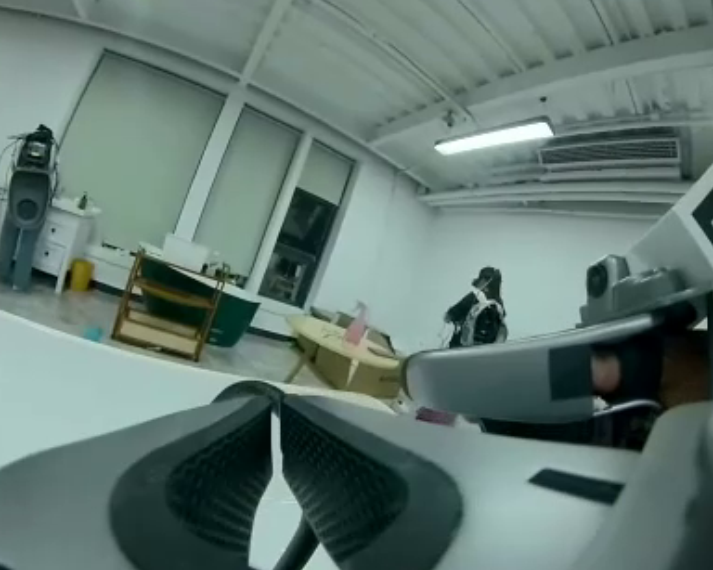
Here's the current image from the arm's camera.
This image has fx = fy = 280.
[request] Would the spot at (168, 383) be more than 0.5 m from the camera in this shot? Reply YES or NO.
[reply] YES.
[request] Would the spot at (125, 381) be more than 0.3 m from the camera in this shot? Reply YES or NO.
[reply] YES.
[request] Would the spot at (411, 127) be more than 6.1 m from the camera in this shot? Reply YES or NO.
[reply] NO.
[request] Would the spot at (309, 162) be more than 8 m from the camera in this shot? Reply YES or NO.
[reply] NO.
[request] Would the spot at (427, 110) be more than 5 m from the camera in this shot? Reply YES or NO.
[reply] NO.
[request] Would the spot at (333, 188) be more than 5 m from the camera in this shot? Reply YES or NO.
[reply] NO.
